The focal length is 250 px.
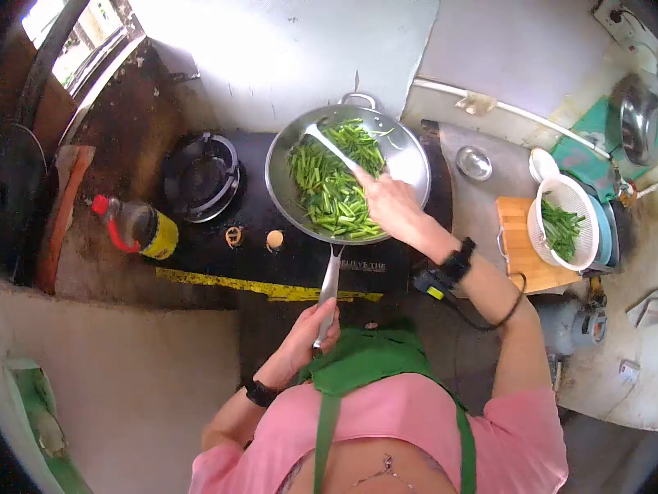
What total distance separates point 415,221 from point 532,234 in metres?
0.459

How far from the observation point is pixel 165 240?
1.645 ft

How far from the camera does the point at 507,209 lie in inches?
22.85

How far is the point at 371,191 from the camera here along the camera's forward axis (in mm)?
361

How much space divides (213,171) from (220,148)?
2.82 inches

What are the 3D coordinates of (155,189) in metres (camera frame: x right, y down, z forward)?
(-0.501, -0.163, 0.588)

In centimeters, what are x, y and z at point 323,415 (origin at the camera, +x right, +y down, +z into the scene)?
(-0.7, 17.0, 21.4)

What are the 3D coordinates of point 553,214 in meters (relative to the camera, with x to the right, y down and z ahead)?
(0.595, -0.086, 0.467)

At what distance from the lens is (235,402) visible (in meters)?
0.325

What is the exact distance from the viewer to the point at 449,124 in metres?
0.648

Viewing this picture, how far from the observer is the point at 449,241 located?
0.313 metres

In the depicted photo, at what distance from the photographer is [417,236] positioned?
0.326 meters

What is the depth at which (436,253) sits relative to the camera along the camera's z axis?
316mm

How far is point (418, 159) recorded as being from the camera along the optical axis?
0.515 metres

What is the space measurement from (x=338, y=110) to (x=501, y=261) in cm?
57.4
